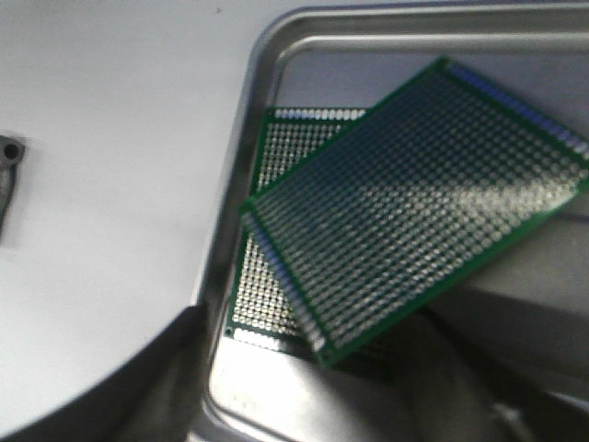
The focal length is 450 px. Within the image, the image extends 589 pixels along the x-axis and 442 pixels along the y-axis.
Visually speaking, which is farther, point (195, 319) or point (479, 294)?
point (195, 319)

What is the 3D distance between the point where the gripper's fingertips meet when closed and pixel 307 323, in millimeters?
8

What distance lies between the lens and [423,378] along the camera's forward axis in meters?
0.12

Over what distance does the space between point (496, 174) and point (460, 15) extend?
0.05 metres

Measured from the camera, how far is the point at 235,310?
0.16m

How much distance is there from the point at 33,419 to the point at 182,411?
0.07m

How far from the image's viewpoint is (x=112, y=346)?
0.18m

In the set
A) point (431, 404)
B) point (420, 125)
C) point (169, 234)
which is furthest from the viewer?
point (169, 234)

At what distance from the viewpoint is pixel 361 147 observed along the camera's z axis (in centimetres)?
13.6

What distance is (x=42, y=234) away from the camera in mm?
211

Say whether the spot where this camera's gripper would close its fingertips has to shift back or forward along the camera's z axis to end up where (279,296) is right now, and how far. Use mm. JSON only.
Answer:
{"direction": "forward", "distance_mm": 34}

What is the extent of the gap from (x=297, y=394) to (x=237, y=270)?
0.04 m

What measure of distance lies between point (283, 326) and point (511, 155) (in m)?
0.08

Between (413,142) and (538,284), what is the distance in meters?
0.05

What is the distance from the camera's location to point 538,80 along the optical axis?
5.05 inches

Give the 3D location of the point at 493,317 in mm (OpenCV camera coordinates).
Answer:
(54, 29, 122)

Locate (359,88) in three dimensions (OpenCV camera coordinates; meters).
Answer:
(0.023, -0.041, 0.152)

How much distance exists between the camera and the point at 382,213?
125mm

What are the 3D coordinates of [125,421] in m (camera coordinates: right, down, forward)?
(-0.030, 0.038, 0.083)

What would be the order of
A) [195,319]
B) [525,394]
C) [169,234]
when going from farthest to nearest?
1. [169,234]
2. [195,319]
3. [525,394]

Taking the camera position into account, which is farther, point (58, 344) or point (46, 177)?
point (46, 177)

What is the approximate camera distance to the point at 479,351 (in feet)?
0.29

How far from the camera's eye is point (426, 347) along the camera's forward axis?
112mm

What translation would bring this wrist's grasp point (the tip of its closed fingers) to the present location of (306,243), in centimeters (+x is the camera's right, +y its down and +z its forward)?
(0.1, -2.2, 1.5)

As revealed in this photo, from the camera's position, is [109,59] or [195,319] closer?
[195,319]

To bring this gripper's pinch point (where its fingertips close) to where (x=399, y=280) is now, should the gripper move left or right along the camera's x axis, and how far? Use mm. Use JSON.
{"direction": "right", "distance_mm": 25}

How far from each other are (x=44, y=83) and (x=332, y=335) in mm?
200
